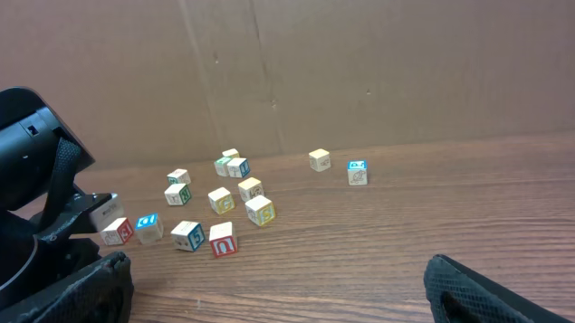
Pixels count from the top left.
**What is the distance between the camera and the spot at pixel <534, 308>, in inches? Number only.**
2.4

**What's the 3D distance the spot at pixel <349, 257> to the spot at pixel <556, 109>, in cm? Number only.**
48.5

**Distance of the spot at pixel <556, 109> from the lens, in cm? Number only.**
51.9

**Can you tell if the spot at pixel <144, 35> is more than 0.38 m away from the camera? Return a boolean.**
True

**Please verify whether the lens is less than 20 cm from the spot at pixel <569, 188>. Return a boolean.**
False

